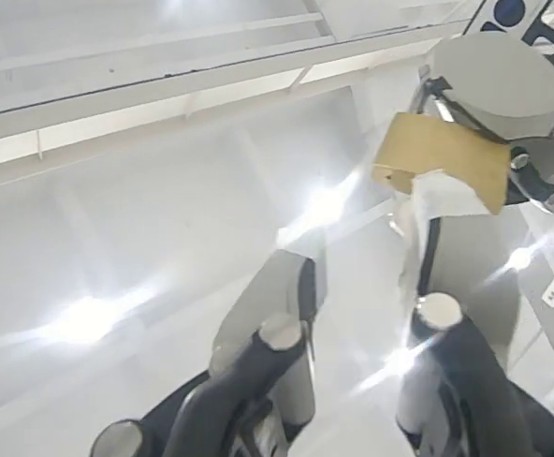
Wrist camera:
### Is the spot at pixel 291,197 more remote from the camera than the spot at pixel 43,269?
yes

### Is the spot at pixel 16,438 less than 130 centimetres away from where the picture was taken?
no

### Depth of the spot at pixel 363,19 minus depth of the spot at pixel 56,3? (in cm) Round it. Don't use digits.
sixty-six centimetres

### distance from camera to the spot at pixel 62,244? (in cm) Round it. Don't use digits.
two hundred sixty-six centimetres

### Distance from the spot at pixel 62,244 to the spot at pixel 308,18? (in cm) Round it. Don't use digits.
two hundred forty-eight centimetres

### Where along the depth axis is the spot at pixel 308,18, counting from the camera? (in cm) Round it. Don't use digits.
three hundred fifty-three centimetres

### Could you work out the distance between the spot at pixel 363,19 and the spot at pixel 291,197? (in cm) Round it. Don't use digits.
one hundred sixty-five centimetres

